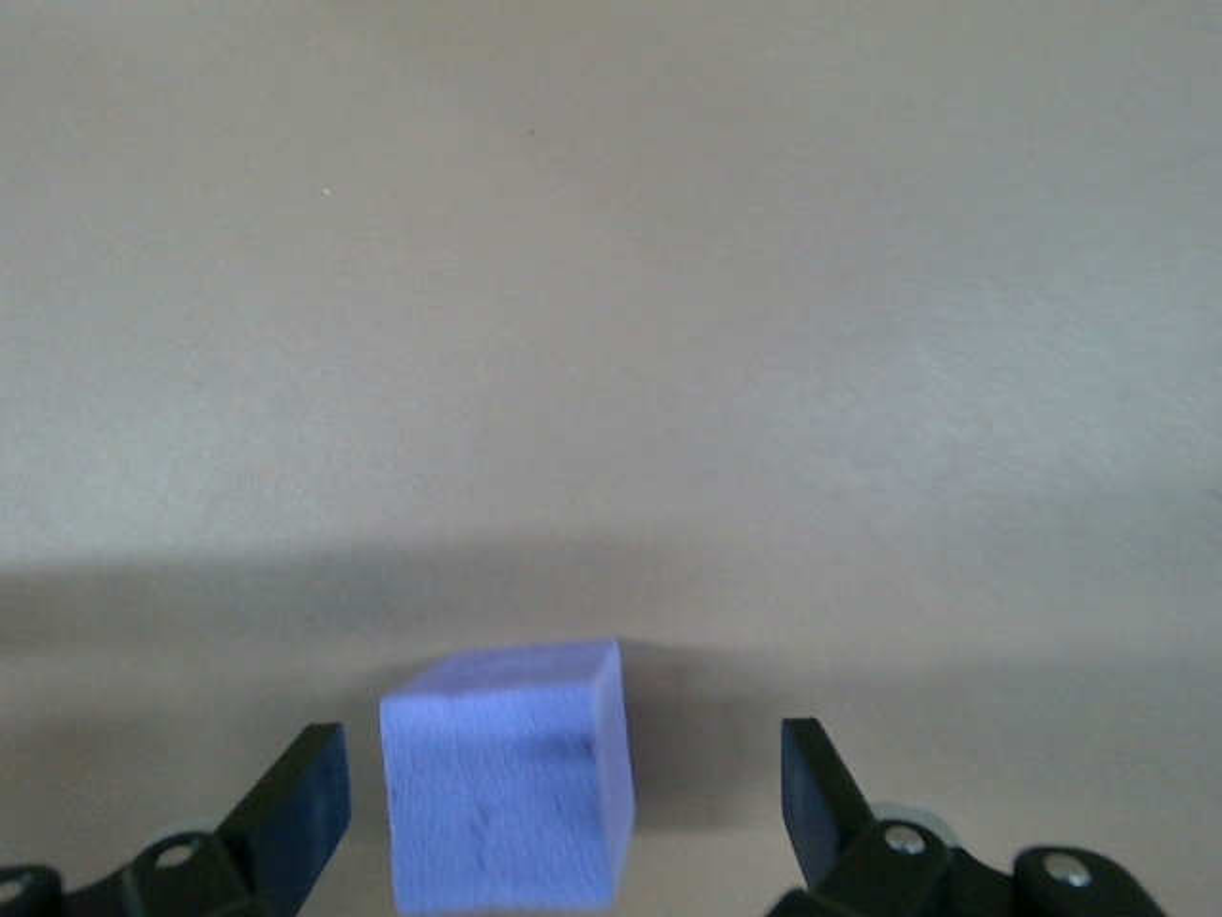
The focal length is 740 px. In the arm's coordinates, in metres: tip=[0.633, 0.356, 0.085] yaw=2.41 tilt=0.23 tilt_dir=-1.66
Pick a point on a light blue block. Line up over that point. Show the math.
Light blue block: pixel (506, 740)
Spot straight below the gripper: (585, 704)
Error right in the image ≈ -0.020 m
Error up in the image ≈ -0.009 m
Image right, in the arm's axes = (cos(yaw), sin(yaw)) = (cos(2.41), sin(2.41)) = (-0.744, 0.668)
Image up, in the arm's axes = (-sin(yaw), cos(yaw)) = (-0.668, -0.744)
Move = error right × image right + error up × image up = -0.020 × (-0.744, 0.668) + (-0.009) × (-0.668, -0.744) = (0.021, -0.007) m
Target = tip + move = (0.633, 0.356) + (0.021, -0.007) = (0.654, 0.349) m
Length of the move = √(0.021² + (-0.007)²) = 0.022 m
Lined up to begin with (within 0.02 m)? 0.022 ≥ 0.02, so no
